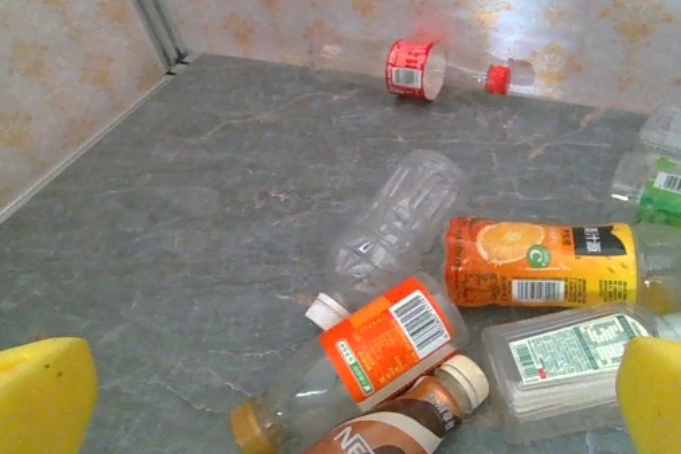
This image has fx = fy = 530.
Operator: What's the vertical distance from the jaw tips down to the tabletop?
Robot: around 10.5 inches
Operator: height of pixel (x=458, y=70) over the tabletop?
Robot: around 0.9 inches
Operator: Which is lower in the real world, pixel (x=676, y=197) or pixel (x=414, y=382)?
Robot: pixel (x=414, y=382)
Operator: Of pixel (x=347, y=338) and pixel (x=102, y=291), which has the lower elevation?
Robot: pixel (x=102, y=291)
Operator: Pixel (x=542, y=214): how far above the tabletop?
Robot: around 0.0 inches
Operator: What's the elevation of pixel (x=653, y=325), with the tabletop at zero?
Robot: around 2.2 inches
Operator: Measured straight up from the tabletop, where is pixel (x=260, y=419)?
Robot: around 1.7 inches
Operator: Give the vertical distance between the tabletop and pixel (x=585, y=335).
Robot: around 2.3 inches
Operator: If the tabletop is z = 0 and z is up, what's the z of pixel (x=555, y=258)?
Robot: around 2.2 inches
